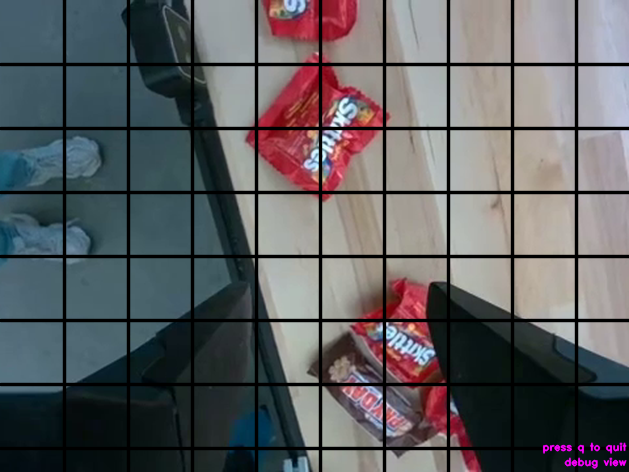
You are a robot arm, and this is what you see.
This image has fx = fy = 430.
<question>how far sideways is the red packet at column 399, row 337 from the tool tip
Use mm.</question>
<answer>right 51 millimetres</answer>
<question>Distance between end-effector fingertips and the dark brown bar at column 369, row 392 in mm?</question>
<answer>roughly 219 millimetres</answer>
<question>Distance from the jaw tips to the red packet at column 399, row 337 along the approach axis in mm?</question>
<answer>roughly 159 millimetres</answer>
